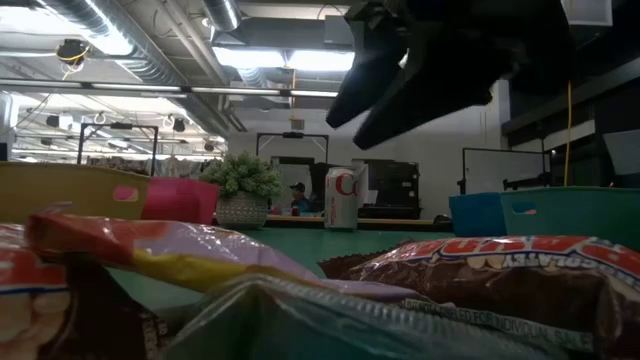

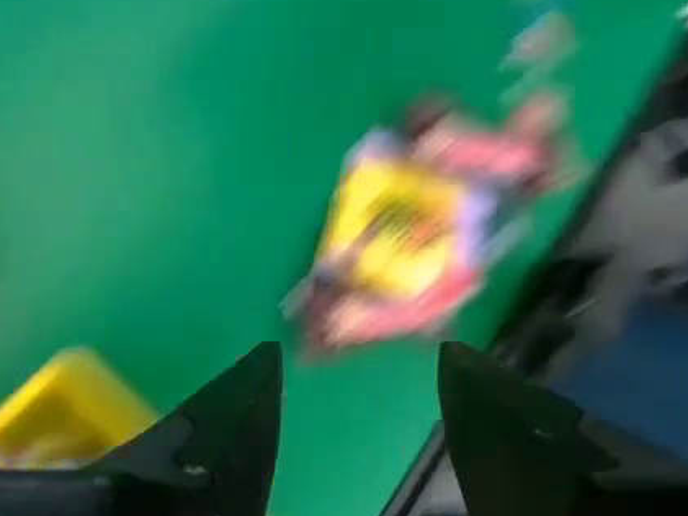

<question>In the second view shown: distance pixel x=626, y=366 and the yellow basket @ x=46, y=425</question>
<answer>Close to 55.7 centimeters.</answer>
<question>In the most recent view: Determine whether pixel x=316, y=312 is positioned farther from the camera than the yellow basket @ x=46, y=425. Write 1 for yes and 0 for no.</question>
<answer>1</answer>
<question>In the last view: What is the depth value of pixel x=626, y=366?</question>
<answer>56.4 centimeters, roughly.</answer>
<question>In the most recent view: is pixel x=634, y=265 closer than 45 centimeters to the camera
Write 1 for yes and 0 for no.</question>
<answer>1</answer>
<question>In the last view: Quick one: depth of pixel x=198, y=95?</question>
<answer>Somewhere near 25.1 centimeters.</answer>
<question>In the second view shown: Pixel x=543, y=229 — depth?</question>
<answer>Approximately 34.4 centimeters.</answer>
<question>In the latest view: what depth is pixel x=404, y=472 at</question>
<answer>Maybe 27.7 centimeters.</answer>
